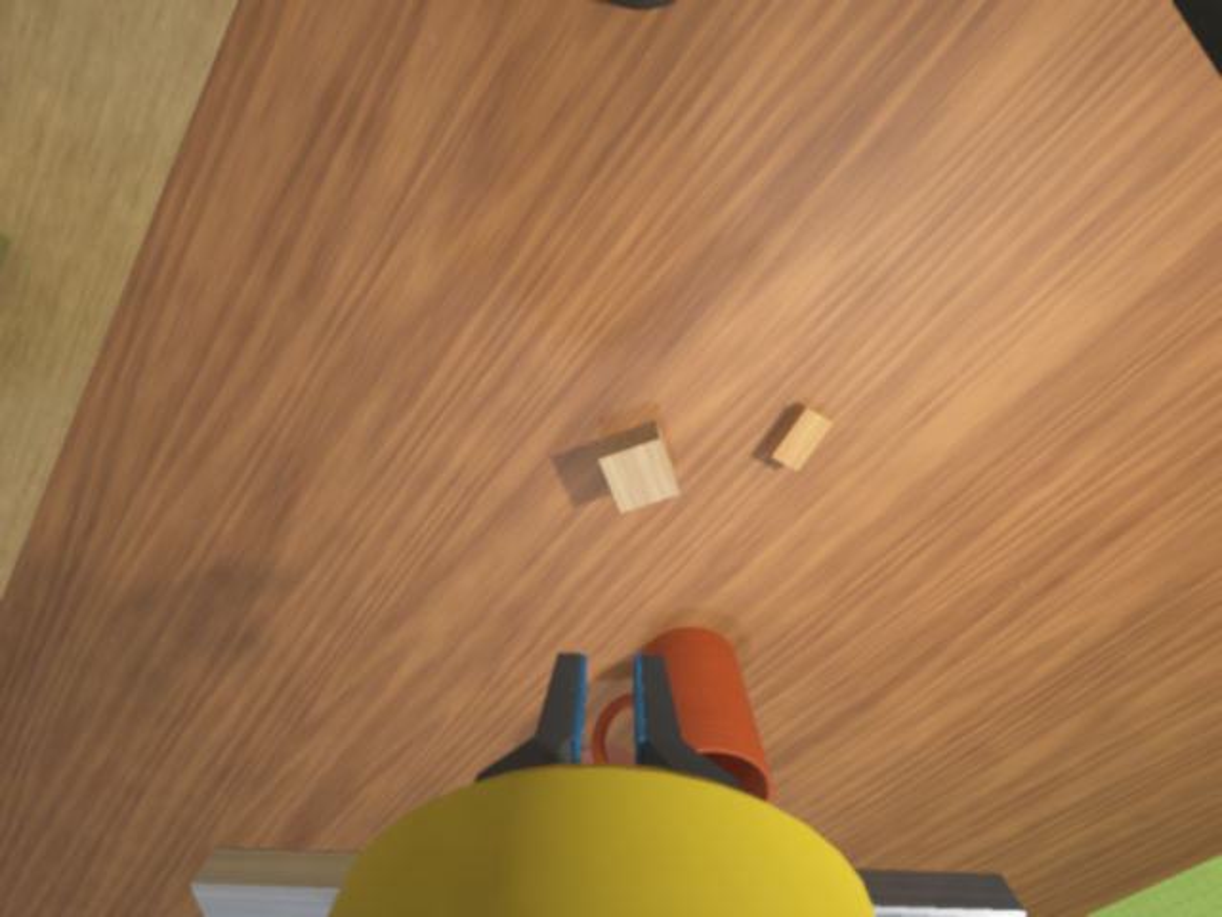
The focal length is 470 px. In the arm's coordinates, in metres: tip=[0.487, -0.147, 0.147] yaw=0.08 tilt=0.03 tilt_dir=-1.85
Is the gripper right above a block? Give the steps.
Block: at (638, 467)
Going straight down, the gripper lands at: (617, 462)
Error right in the picture: about 0.012 m
Error up in the picture: about -0.003 m
Picture right, in the arm's axes = (cos(yaw), sin(yaw)) = (cos(0.08), sin(0.08)) = (0.997, 0.080)
Picture up, in the arm's axes = (-sin(yaw), cos(yaw)) = (-0.080, 0.997)
Move = error right * picture right + error up * picture up = 0.012 * (0.997, 0.080) + (-0.003) * (-0.080, 0.997) = (0.012, -0.002) m
Goal = tip + move = (0.487, -0.147) + (0.012, -0.002) = (0.499, -0.149) m
Length of the move = sqrt(0.012^2 + (-0.002)^2) = 0.012 m
Lined up (within 0.02 m)? 0.012 < 0.02, so yes
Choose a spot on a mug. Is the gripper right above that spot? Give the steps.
Mug: at (705, 707)
Going straight down, the gripper lands at: (617, 462)
Error right in the picture: about 0.057 m
Error up in the picture: about -0.146 m
Picture right, in the arm's axes = (cos(yaw), sin(yaw)) = (cos(0.08), sin(0.08)) = (0.997, 0.080)
Picture up, in the arm's axes = (-sin(yaw), cos(yaw)) = (-0.080, 0.997)
Move = error right * picture right + error up * picture up = 0.057 * (0.997, 0.080) + (-0.146) * (-0.080, 0.997) = (0.069, -0.141) m
Goal = tip + move = (0.487, -0.147) + (0.069, -0.141) = (0.556, -0.288) m
Length of the move = sqrt(0.069^2 + (-0.141)^2) = 0.157 m
Lined up (within 0.02 m)? 0.157 >= 0.02, so no
